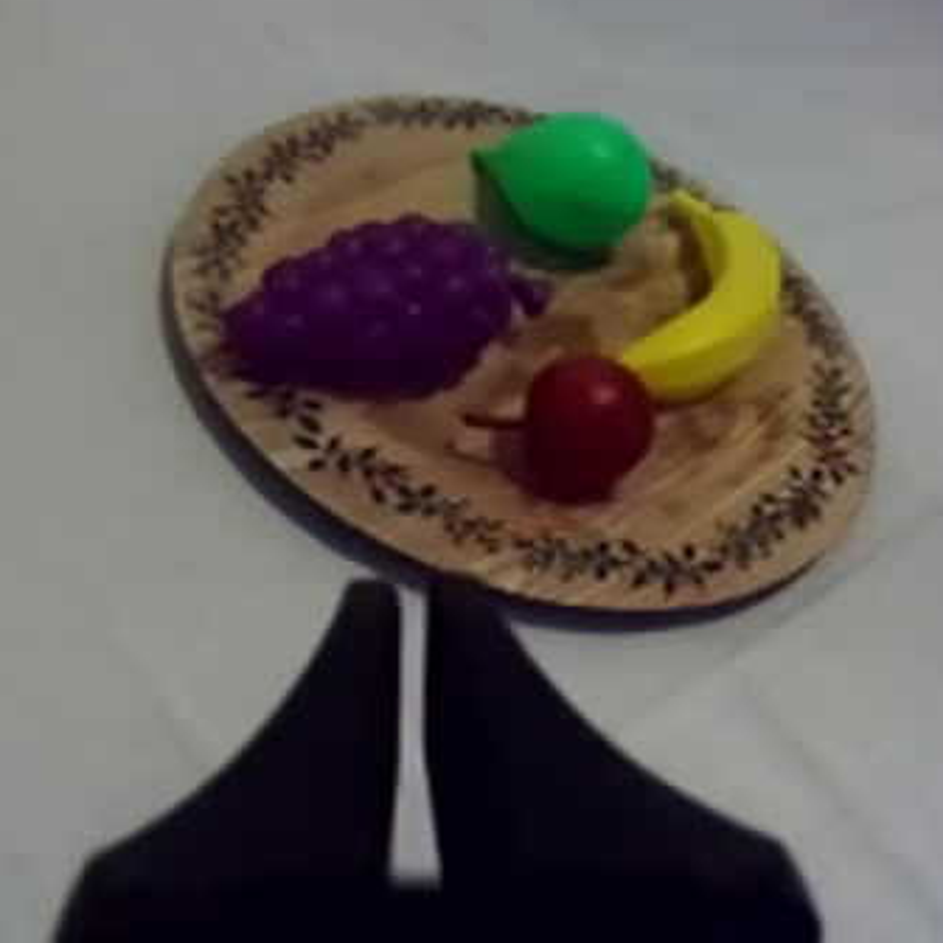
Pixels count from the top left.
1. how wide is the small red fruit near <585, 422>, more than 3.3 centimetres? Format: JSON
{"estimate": true}
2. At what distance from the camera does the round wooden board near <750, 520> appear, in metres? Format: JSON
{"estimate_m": 0.418}
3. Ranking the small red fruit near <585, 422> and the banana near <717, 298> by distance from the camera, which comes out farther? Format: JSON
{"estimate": "banana"}
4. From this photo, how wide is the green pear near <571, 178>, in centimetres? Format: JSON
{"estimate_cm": 7.3}
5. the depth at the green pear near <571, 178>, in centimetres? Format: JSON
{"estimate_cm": 49.4}
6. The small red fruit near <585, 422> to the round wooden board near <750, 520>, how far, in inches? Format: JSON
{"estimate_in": 3.4}
